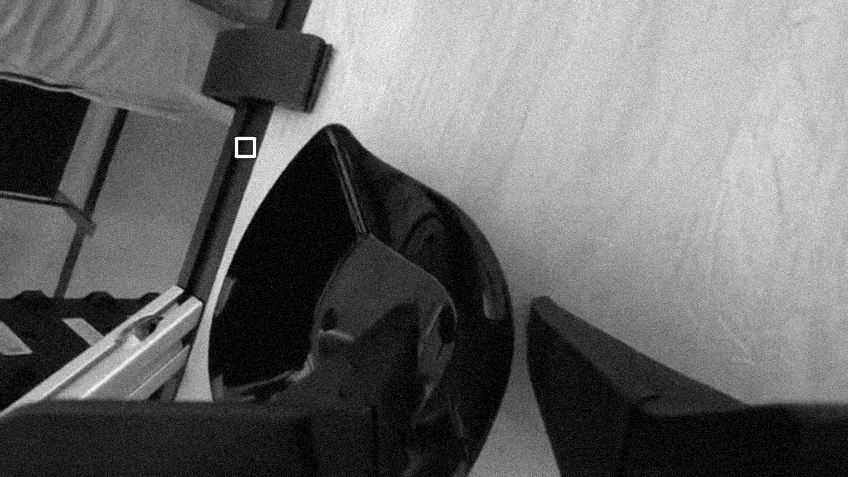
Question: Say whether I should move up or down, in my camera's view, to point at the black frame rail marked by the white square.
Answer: up

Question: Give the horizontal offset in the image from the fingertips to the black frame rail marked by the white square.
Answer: left 78 mm

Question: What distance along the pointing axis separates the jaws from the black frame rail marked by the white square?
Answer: about 65 mm

